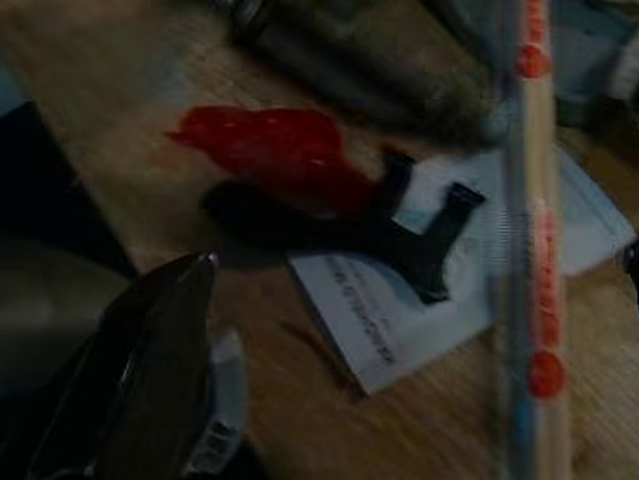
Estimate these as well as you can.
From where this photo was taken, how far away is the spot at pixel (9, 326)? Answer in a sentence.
Relative to the camera, the spot at pixel (9, 326) sits at a depth of 424 millimeters.
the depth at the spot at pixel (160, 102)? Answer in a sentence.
The distance from the camera to the spot at pixel (160, 102) is 239 millimeters.
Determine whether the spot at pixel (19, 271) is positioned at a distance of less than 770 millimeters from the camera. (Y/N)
Y
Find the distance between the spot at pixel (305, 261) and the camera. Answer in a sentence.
The depth of the spot at pixel (305, 261) is 209 millimeters.
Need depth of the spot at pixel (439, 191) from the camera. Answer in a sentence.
In this image, the depth of the spot at pixel (439, 191) is roughly 212 millimeters.
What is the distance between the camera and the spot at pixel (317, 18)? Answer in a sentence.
The distance between the lens and the spot at pixel (317, 18) is 205 millimeters.
